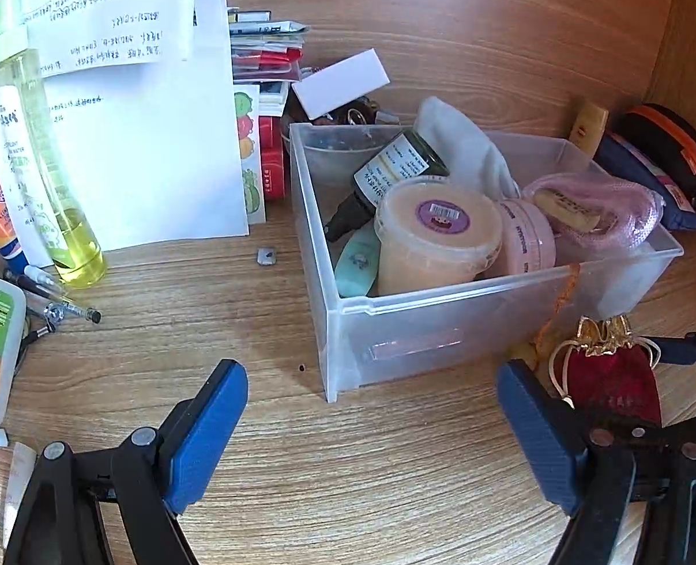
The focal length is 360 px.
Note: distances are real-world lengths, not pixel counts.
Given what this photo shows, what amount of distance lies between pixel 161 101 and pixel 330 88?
0.13m

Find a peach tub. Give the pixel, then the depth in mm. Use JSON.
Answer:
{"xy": [433, 237], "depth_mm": 165}

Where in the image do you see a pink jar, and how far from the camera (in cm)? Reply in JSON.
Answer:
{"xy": [529, 237], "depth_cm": 17.9}

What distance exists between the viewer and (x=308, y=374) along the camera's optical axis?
0.19 meters

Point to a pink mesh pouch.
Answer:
(598, 208)

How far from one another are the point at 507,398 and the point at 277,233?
20.8 centimetres

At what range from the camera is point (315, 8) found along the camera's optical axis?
24.9 cm

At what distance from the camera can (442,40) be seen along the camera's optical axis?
287 millimetres

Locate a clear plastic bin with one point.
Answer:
(488, 311)

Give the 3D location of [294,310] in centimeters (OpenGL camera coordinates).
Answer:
(-3.3, -1.7, -21.6)

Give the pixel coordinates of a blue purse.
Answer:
[655, 185]

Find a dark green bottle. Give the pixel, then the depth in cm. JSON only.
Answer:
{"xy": [396, 167], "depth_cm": 19.9}

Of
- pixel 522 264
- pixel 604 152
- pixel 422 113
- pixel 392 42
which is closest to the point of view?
pixel 522 264

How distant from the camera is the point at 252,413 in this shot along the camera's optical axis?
6.62 inches

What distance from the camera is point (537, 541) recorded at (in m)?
0.12

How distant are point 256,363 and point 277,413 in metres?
0.03

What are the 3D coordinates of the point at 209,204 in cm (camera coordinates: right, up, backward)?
(-10.0, 5.5, -23.7)

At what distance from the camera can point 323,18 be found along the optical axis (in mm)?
258

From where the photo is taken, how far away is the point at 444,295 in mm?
130

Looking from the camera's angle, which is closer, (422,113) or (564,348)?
(564,348)

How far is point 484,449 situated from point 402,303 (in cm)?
9.9

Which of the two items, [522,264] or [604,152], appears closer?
[522,264]

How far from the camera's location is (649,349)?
0.17 m
